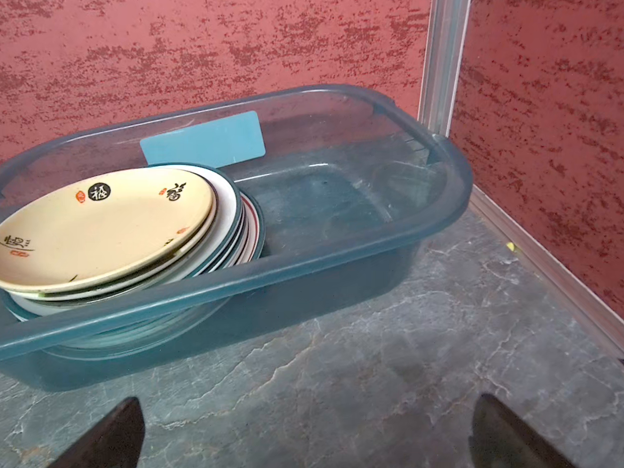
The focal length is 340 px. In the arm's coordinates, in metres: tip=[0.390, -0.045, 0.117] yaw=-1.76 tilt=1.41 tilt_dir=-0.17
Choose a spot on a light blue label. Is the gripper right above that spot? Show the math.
Light blue label: at (203, 141)
Going straight down, the gripper lands: below the picture
Error right in the picture ≈ -0.105 m
Error up in the picture ≈ 0.295 m
Picture right, in the arm's axes = (cos(yaw), sin(yaw)) = (cos(-1.76), sin(-1.76)) = (-0.188, -0.982)
Picture up, in the arm's axes = (-sin(yaw), cos(yaw)) = (0.982, -0.188)
Move = error right × picture right + error up × picture up = -0.105 × (-0.188, -0.982) + 0.295 × (0.982, -0.188) = (0.309, 0.048) m
Goal = tip + move = (0.390, -0.045) + (0.309, 0.048) = (0.699, 0.003) m
Distance to move = √(0.309² + 0.048²) = 0.313 m
Lined up (within 0.02 m)? 0.313 ≥ 0.02, so no
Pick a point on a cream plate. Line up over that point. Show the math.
Cream plate: at (99, 232)
Going straight down, the gripper lands: below the picture
Error right in the picture ≈ -0.162 m
Error up in the picture ≈ 0.165 m
Picture right, in the arm's axes = (cos(yaw), sin(yaw)) = (cos(-1.76), sin(-1.76)) = (-0.188, -0.982)
Picture up, in the arm's axes = (-sin(yaw), cos(yaw)) = (0.982, -0.188)
Move = error right × picture right + error up × picture up = -0.162 × (-0.188, -0.982) + 0.165 × (0.982, -0.188) = (0.192, 0.128) m
Goal = tip + move = (0.390, -0.045) + (0.192, 0.128) = (0.582, 0.083) m
Distance to move = √(0.192² + 0.128²) = 0.231 m
Lined up to begin with (within 0.02 m)? 0.231 ≥ 0.02, so no
